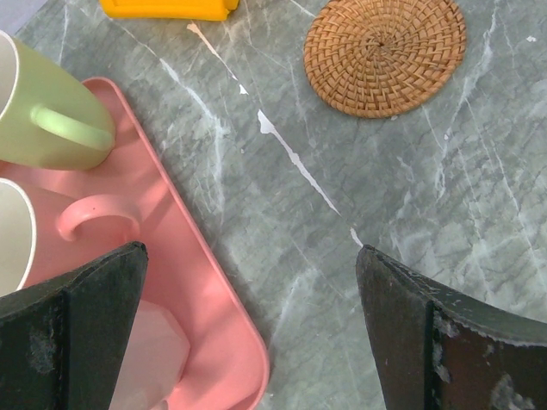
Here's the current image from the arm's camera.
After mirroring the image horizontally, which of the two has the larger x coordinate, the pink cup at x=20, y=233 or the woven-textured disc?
the pink cup

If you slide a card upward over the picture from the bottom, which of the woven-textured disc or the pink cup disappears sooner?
the pink cup

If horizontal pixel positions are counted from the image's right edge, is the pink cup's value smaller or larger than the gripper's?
larger

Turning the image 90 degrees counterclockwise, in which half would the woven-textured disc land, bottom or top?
top

